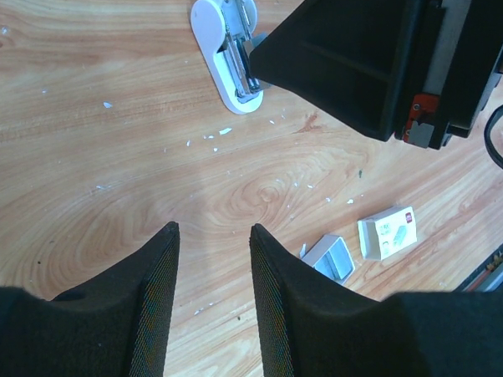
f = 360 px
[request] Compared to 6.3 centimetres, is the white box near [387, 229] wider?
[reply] Nope
